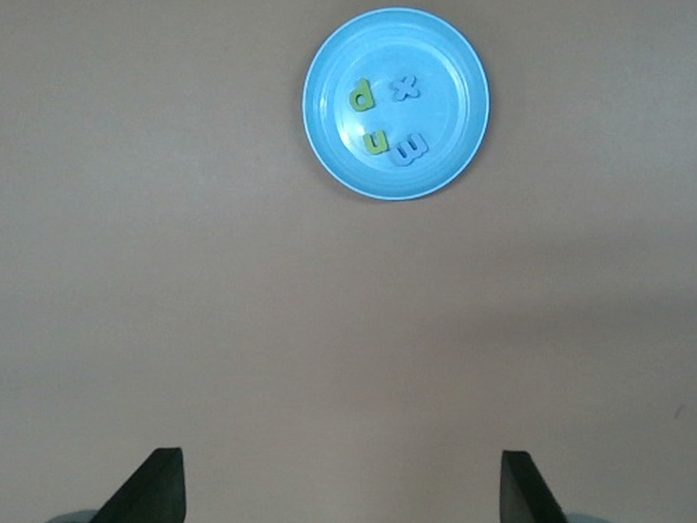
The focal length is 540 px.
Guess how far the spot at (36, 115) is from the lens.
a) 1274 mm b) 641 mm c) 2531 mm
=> b
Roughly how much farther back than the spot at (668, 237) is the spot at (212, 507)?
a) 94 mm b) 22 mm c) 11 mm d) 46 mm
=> a
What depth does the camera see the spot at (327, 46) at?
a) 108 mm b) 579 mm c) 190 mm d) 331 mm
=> b
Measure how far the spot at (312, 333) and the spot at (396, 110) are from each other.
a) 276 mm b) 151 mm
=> a
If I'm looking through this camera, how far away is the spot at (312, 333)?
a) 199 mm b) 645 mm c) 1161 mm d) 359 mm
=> b
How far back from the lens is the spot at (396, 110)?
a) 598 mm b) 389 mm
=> a
